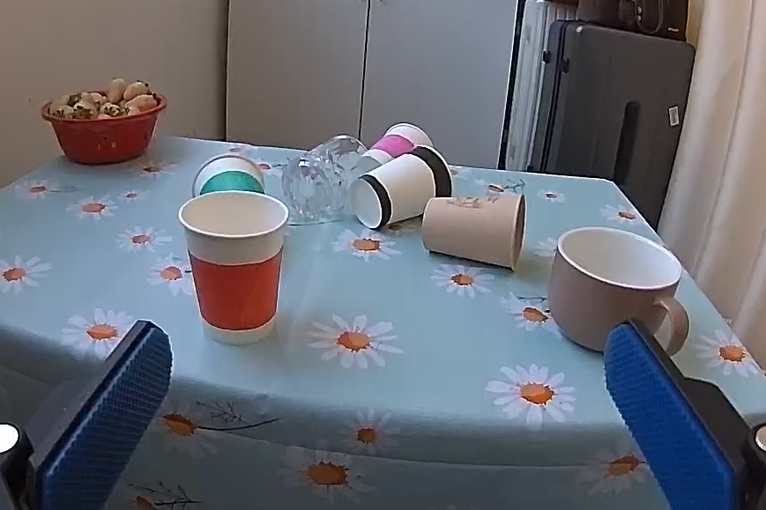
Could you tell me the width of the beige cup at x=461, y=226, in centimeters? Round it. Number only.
6
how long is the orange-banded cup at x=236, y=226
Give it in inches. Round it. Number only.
4
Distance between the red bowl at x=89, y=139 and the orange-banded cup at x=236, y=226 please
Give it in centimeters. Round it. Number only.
41
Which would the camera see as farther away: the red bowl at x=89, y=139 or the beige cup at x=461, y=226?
red bowl
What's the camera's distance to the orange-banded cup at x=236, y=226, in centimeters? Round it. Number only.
36
